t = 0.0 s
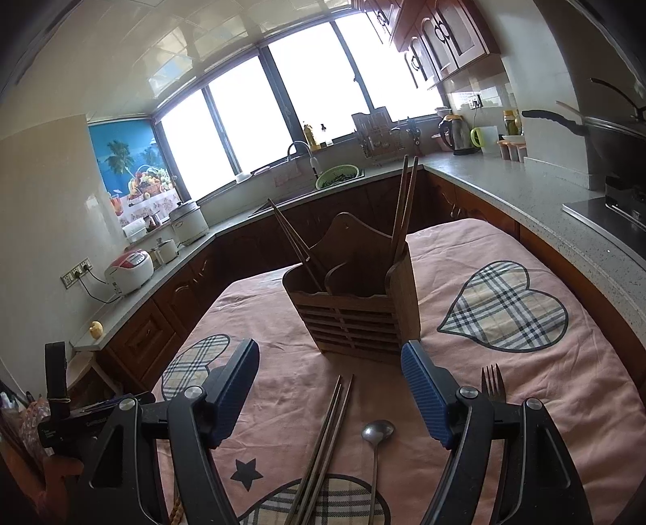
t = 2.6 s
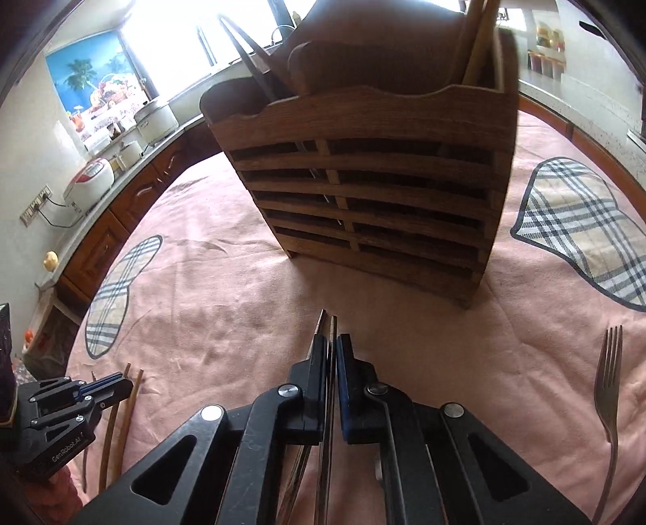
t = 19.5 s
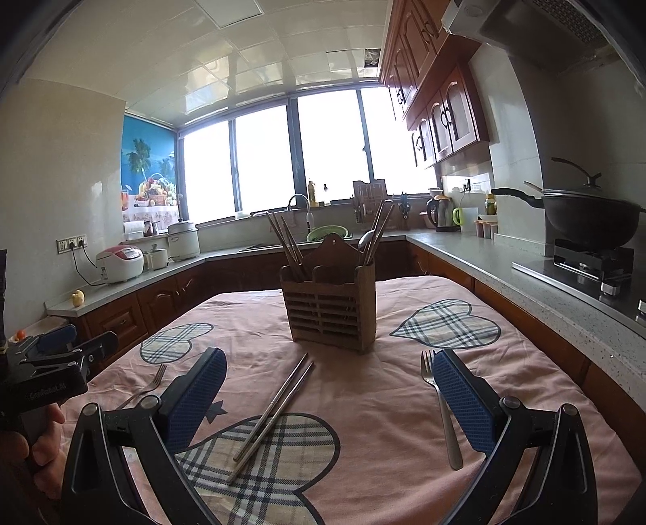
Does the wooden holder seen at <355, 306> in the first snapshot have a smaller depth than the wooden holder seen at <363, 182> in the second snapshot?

No

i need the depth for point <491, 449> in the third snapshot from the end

Approximately 14.1 cm

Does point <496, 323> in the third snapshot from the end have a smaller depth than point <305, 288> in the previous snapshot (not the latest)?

No

